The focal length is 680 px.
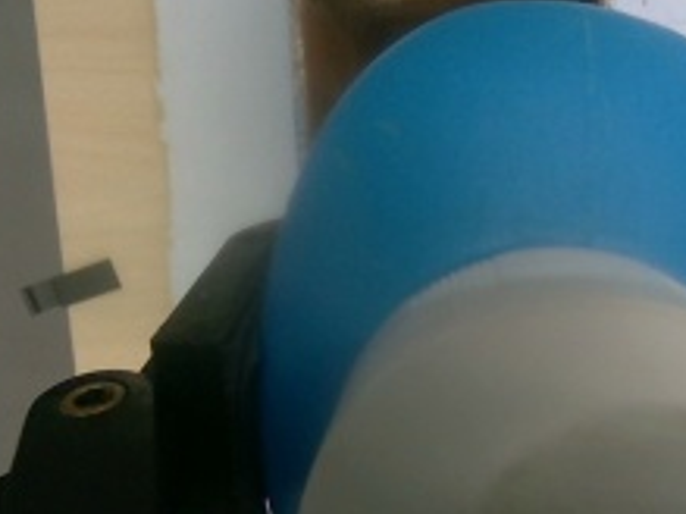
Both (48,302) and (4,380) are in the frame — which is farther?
(4,380)

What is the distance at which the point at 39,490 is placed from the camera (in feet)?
0.235

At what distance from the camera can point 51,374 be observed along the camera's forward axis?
1229 millimetres

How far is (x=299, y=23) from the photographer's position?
0.226m

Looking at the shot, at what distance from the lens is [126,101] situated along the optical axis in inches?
17.07

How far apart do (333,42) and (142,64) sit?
20.6 centimetres

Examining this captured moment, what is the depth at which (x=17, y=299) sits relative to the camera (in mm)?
1207

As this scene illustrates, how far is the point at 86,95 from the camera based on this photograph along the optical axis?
439 millimetres

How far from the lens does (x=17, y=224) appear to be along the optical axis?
117.6 cm

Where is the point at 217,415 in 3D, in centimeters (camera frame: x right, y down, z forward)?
(-1.5, 2.0, 8.9)

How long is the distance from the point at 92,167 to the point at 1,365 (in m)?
0.930

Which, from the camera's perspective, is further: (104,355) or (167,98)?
(104,355)

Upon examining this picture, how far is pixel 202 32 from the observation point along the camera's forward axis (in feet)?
1.331

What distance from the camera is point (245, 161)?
0.417 m

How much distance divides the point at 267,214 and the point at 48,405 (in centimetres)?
34.0

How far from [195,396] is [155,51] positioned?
0.374 meters

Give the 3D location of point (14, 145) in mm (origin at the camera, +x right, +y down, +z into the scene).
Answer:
(-525, -181, 1147)

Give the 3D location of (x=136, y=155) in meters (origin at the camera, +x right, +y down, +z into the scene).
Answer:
(-0.128, -0.065, 0.440)

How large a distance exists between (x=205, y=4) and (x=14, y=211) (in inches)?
35.32

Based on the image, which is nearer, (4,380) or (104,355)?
(104,355)

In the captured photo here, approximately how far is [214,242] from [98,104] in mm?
113

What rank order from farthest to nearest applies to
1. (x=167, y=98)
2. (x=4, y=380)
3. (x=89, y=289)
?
(x=4, y=380) → (x=89, y=289) → (x=167, y=98)

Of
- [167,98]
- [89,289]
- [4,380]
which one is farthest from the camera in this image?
[4,380]
